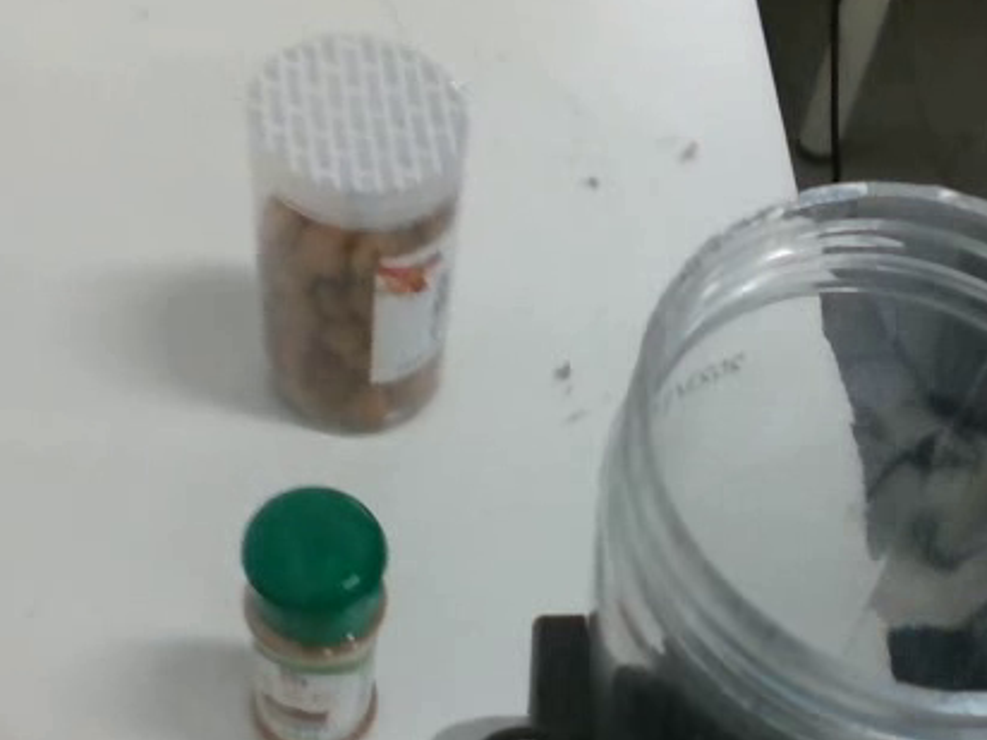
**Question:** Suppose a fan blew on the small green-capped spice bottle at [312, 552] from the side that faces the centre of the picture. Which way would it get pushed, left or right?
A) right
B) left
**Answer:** B)

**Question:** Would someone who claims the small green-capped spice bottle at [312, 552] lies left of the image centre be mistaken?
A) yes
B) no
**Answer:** B)

